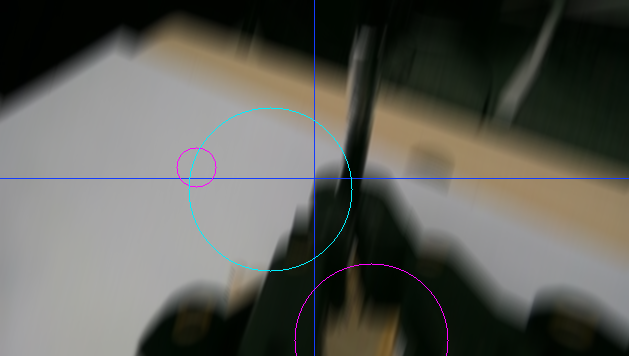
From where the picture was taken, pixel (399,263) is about 8 centimetres away.
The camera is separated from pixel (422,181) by 29 centimetres.
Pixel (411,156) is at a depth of 34 centimetres.
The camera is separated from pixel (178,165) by 35 centimetres.
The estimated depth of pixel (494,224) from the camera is 26 centimetres.
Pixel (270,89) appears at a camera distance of 44 centimetres.
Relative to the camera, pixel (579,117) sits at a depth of 113 centimetres.
